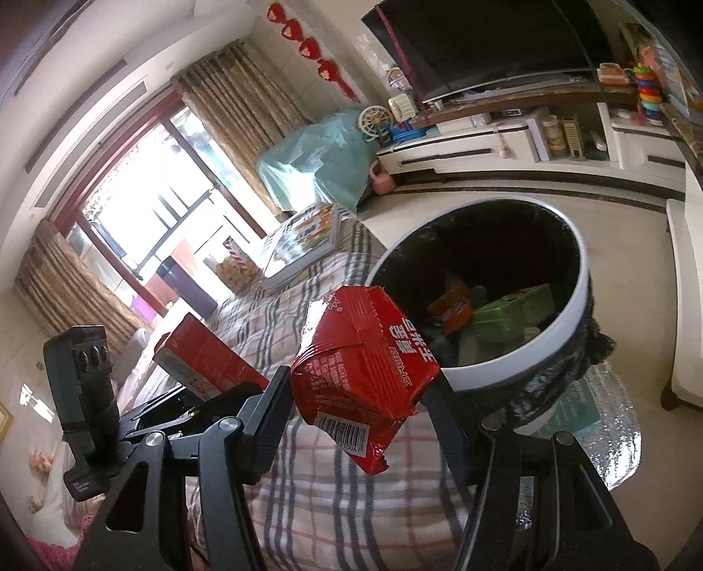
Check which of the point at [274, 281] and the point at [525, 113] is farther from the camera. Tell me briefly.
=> The point at [525, 113], I'd say.
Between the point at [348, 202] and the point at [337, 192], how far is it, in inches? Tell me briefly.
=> 4.3 in or so.
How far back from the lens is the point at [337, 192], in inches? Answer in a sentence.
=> I'd say 69.8 in.
